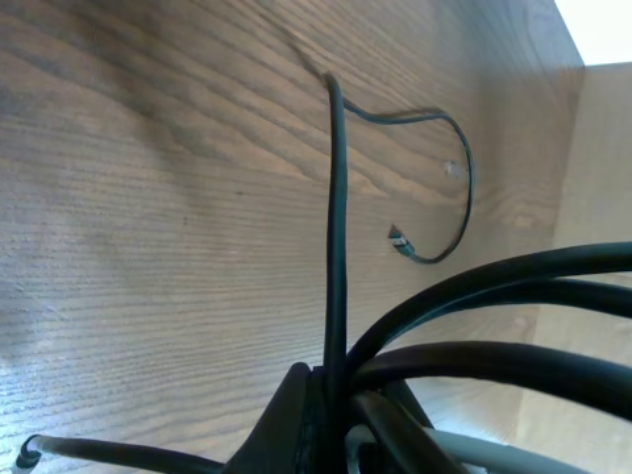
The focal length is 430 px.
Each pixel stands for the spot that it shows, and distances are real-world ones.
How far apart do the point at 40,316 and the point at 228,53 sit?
16.1 cm

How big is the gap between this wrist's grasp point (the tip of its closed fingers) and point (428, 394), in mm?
471

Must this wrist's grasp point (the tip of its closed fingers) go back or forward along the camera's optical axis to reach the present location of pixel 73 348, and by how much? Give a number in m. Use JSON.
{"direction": "forward", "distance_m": 0.113}

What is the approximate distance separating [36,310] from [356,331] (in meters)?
0.247

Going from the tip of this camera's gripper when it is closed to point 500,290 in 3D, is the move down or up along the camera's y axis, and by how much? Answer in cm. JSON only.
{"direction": "up", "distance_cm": 2.4}

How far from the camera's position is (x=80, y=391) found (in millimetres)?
215

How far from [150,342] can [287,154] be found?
0.461ft

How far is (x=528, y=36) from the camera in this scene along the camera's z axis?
570 millimetres

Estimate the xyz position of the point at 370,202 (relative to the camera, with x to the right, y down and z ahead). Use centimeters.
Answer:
(4.7, -3.0, 36.2)

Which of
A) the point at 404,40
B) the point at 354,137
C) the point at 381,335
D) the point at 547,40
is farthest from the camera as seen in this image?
the point at 547,40

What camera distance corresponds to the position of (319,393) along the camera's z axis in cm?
8.0

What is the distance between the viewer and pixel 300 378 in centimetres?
8.5

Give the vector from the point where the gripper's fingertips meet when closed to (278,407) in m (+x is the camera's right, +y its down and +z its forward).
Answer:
(-0.012, -0.005, -0.022)

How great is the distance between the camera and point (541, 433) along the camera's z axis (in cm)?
85.4

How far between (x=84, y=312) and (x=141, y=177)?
0.229 feet

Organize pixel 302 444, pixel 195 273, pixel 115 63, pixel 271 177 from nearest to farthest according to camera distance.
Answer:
pixel 302 444, pixel 115 63, pixel 195 273, pixel 271 177

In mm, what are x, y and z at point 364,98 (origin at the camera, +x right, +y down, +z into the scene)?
(38, -109, 333)

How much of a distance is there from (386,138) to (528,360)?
1.054 feet

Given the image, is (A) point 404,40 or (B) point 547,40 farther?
(B) point 547,40

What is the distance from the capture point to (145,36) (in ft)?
0.679

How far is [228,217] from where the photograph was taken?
260 millimetres

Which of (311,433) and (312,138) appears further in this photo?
(312,138)

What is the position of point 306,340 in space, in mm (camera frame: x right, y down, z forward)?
(-7, 79, 331)

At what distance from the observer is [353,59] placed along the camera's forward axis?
1.038 feet

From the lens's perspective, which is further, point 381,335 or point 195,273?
point 195,273

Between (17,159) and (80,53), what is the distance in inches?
2.06

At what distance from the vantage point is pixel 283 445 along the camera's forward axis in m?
0.061
